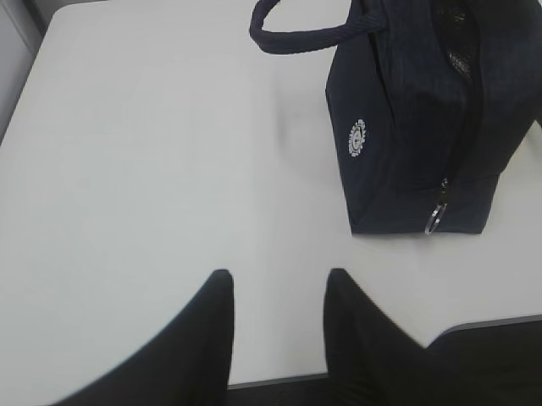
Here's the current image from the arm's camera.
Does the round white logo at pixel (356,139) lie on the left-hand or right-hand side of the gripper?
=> Right.
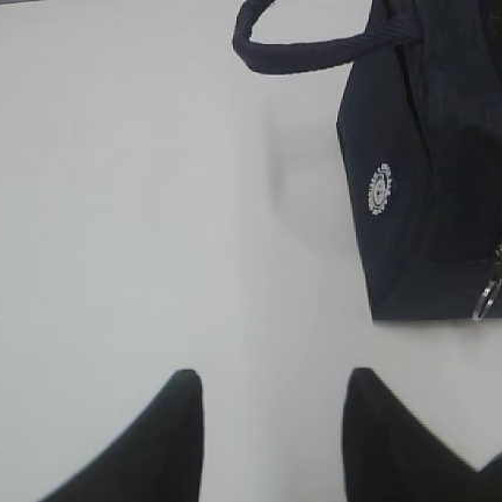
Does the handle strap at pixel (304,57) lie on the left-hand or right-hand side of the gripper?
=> Right.
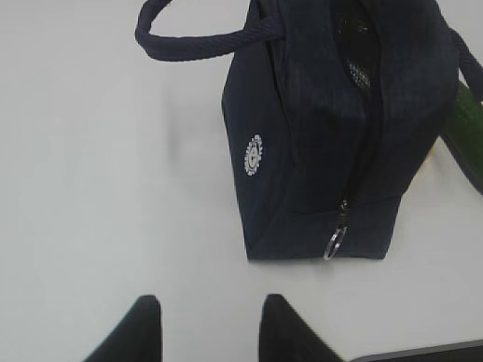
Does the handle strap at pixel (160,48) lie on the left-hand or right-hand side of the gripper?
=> Left.
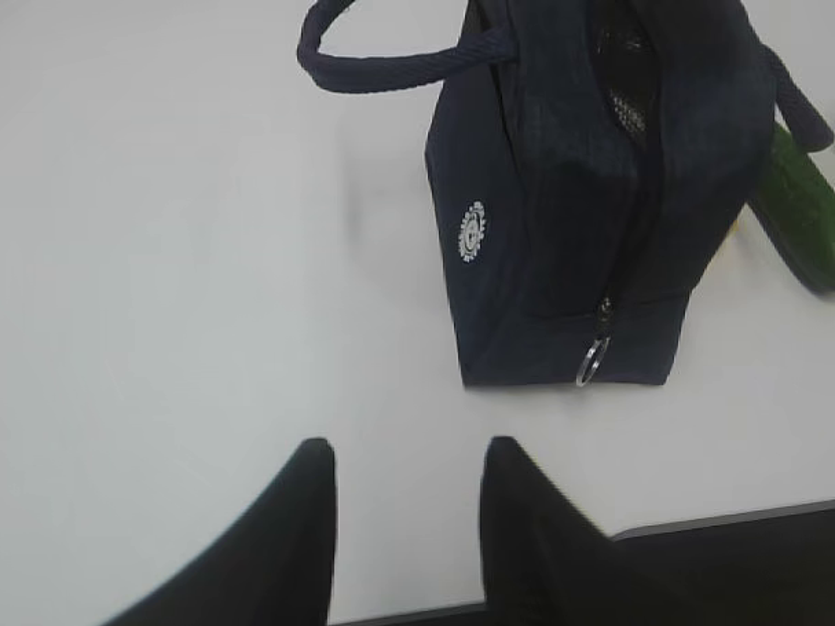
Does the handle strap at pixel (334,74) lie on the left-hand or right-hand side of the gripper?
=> Left.
